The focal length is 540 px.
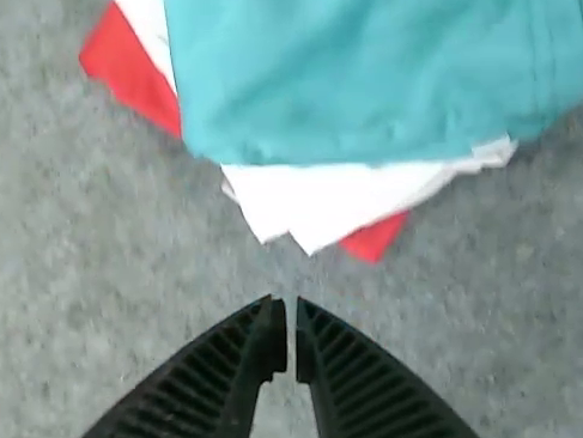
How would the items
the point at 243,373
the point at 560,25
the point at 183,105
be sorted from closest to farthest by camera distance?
the point at 243,373
the point at 560,25
the point at 183,105

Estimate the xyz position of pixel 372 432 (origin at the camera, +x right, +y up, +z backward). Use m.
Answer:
(0.014, -0.036, -0.089)

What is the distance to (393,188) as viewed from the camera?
230mm

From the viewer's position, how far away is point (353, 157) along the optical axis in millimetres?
215

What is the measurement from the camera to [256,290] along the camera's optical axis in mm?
273

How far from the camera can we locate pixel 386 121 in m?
0.21

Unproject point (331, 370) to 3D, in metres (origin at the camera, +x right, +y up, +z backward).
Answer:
(0.008, -0.030, -0.107)

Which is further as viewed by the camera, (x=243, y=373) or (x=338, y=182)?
(x=338, y=182)

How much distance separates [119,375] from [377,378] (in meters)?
0.22

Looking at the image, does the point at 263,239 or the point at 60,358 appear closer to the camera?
the point at 263,239

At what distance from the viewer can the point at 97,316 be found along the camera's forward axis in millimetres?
289

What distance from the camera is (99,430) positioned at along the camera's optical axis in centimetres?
9.0

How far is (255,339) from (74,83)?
0.22 metres

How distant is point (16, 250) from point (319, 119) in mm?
184

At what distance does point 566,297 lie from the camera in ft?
0.82

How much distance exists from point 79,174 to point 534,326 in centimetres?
23.8

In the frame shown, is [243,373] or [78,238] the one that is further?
[78,238]

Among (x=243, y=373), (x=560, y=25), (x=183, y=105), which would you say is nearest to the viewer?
(x=243, y=373)

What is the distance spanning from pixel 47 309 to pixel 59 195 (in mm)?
61

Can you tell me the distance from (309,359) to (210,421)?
3.1 cm

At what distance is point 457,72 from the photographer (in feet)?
0.66

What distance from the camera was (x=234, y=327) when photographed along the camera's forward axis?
122 millimetres

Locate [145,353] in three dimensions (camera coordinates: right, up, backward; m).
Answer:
(-0.076, -0.070, -0.285)
